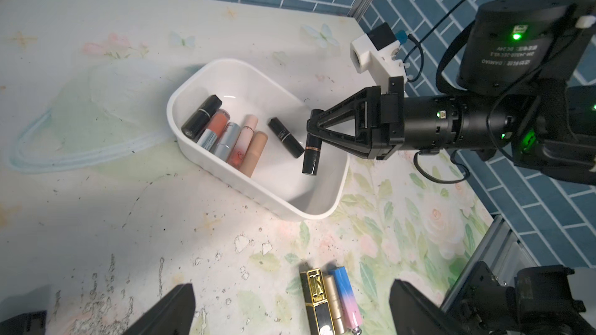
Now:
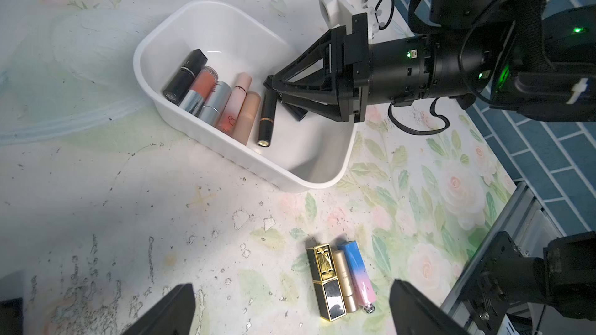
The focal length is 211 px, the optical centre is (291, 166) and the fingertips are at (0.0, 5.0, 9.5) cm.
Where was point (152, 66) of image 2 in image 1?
[179, 109]
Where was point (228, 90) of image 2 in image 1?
[238, 130]
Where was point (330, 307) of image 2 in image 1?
[320, 328]
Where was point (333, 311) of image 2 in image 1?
[323, 332]
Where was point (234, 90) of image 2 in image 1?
[243, 129]
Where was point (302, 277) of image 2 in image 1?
[295, 300]
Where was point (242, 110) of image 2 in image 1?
[250, 147]
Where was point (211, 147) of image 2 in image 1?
[222, 178]
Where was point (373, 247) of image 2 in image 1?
[360, 273]
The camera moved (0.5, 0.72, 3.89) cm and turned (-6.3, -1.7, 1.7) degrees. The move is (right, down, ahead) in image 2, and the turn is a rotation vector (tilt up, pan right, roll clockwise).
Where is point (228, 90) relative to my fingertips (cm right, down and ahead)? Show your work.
Match in image 1: (238, 130)
Lens distortion: small, but non-square pixels can throw off triangulation
Depth by eye ≈ 27.5 cm
Right of the camera ≈ -8.2 cm
Down from the camera ≈ -9.2 cm
Offset = (right, down, depth) − fingertips = (-8.2, -9.2, 27.5) − (0.0, 5.0, 9.5) = (-8.2, -14.2, 18.0) cm
Between the fingers? no
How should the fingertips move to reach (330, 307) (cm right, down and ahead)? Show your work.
Match in image 1: (320, 328)
Lens distortion: small, but non-square pixels can throw off triangulation
Depth by eye ≈ 23.7 cm
Right of the camera ≈ 4.4 cm
Down from the camera ≈ 14.8 cm
Offset = (right, down, depth) − fingertips = (4.4, 14.8, 23.7) − (0.0, 5.0, 9.5) = (4.4, 9.8, 14.2) cm
Between the fingers? no
